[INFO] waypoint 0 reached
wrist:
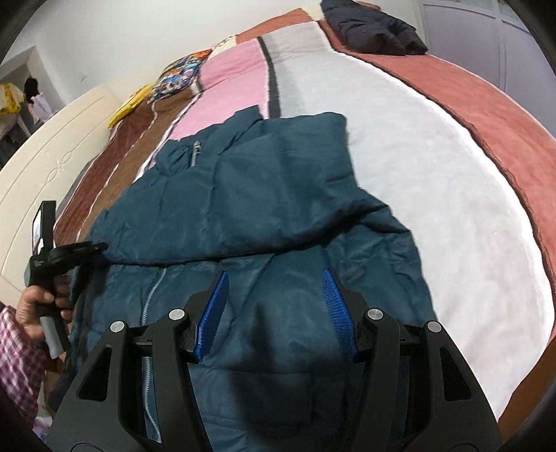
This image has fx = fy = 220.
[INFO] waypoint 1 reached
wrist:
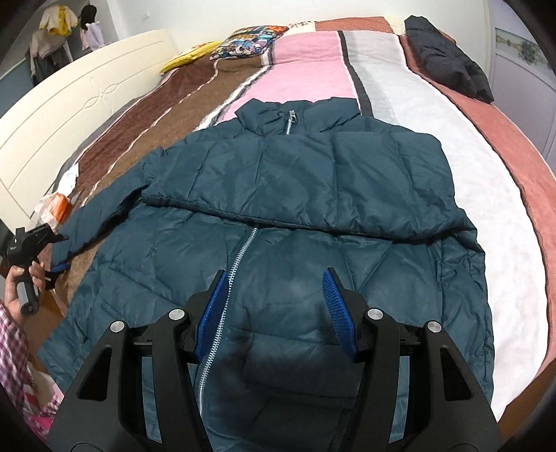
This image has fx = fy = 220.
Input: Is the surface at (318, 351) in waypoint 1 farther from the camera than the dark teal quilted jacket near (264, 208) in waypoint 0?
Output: no
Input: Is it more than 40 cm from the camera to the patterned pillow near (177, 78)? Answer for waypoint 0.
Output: yes
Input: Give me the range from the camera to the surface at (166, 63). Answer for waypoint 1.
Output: 101.8 cm
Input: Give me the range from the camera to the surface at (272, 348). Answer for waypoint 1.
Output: 15.8 cm
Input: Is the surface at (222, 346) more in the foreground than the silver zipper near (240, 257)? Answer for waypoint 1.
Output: yes
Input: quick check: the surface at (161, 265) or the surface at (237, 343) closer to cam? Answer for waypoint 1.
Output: the surface at (237, 343)
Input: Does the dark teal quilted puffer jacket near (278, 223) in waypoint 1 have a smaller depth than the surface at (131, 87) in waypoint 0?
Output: yes
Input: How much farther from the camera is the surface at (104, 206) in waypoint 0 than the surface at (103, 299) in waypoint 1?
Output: 30.3 cm
